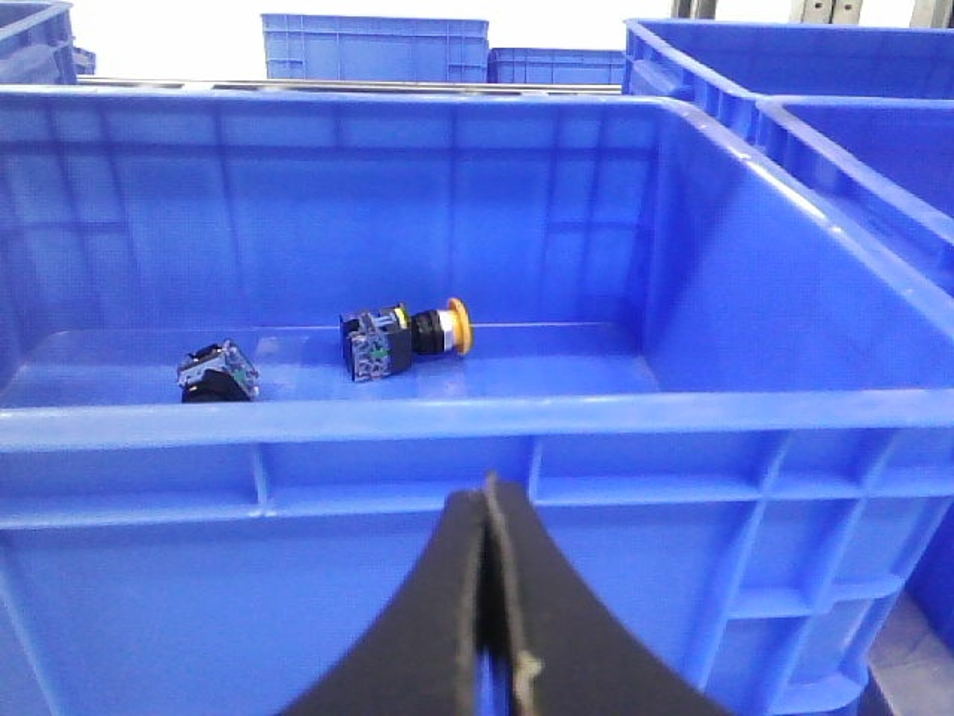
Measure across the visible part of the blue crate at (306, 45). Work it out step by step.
True size: about 35.0 cm
Opposite edges: (266, 46), (487, 51)
Apparent size = sqrt((487 - 266)^2 + (51 - 46)^2) = 221 px
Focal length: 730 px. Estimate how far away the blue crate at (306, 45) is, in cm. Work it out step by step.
Distance from the camera = focal length * true size / apparent size = 730 * 35.0 / 221 = 115.6 cm
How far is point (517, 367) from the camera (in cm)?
46.6
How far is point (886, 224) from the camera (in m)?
0.321
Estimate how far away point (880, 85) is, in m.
0.735
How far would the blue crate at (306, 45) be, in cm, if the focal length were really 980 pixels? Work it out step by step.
Distance from the camera = focal length * true size / apparent size = 980 * 35.0 / 221 = 155.2 cm
